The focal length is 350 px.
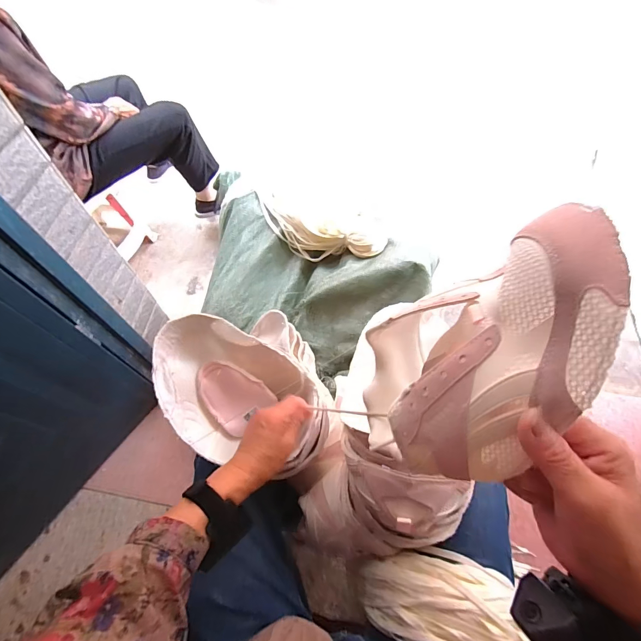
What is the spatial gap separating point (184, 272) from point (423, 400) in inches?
48.15

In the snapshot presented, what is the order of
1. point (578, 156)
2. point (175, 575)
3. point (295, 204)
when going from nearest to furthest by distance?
point (175, 575) → point (295, 204) → point (578, 156)

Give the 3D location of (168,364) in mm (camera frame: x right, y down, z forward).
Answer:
(-189, 55, 433)

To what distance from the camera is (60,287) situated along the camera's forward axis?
2.057 feet

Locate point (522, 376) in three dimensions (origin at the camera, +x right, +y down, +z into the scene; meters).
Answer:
(0.118, 0.033, 0.204)

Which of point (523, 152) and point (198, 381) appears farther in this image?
point (523, 152)

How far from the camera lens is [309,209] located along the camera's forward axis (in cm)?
84.8

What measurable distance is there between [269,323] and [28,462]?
1.831 ft

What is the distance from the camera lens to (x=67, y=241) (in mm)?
658

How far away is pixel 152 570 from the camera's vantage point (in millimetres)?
294

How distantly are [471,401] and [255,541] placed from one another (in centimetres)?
39.0

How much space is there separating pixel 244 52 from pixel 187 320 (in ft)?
6.184

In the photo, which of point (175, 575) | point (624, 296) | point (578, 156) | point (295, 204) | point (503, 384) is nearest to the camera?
point (624, 296)

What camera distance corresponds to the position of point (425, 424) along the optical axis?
0.238m

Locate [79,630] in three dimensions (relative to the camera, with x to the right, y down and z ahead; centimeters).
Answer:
(-17.3, 22.2, 24.9)

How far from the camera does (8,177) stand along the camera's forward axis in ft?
1.753

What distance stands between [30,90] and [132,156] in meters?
0.271

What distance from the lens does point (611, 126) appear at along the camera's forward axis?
1728 millimetres

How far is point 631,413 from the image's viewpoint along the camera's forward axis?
1045 mm

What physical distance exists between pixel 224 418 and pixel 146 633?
0.231m

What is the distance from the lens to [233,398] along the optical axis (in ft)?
1.551

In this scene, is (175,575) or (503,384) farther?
(175,575)
